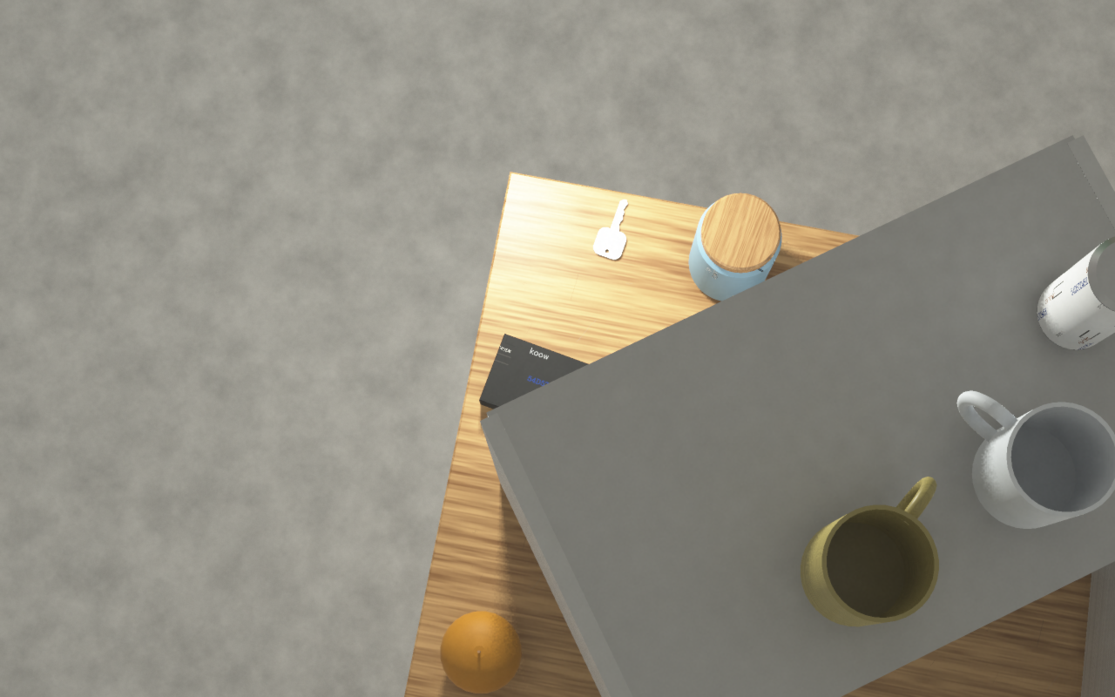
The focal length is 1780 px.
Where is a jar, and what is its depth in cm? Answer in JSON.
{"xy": [734, 246], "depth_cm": 157.9}
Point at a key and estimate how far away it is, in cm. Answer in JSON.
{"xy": [611, 236], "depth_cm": 171.1}
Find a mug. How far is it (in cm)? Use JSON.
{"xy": [873, 562], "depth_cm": 124.1}
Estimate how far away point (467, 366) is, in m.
2.541
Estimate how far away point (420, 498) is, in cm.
250.7
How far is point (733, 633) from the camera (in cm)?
123.6
